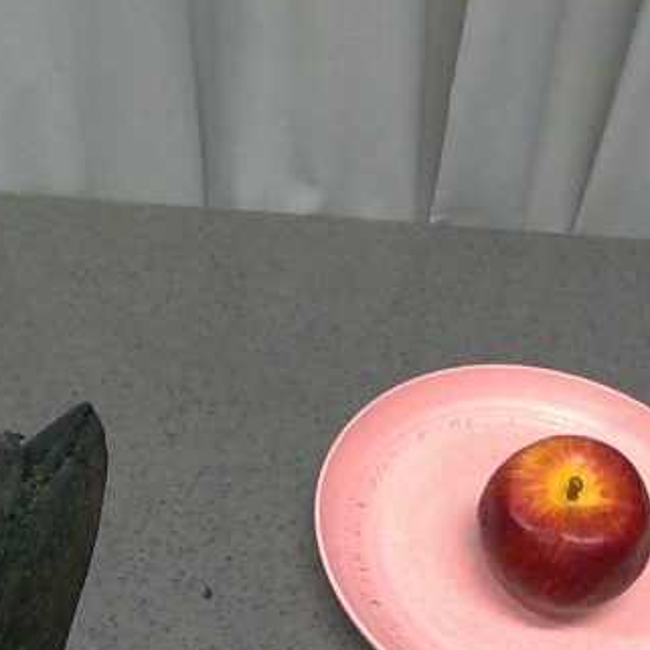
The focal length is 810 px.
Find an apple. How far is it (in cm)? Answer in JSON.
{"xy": [565, 513], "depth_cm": 35.9}
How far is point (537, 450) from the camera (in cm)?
38.4
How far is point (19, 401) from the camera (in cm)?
50.9
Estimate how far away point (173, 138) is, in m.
0.70
